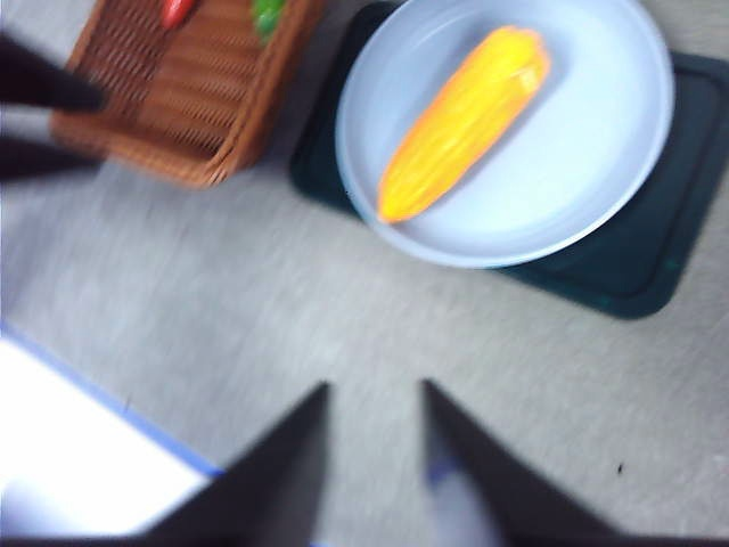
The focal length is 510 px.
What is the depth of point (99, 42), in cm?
41.1
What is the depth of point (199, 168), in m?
0.336
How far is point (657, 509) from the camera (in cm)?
27.3
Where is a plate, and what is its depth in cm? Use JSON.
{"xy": [581, 150], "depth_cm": 31.6}
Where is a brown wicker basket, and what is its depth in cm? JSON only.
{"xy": [196, 90], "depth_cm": 42.1}
